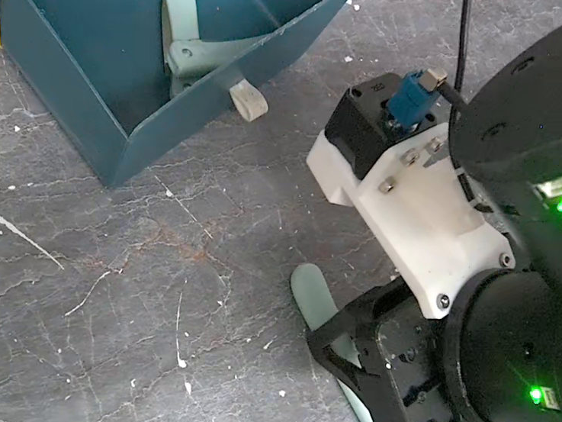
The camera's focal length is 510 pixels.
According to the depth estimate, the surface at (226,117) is 13 in from the camera.
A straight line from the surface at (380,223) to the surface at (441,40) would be 11 in long.
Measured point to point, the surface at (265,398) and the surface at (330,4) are 9 in apart.
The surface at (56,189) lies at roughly 11 in from the camera.
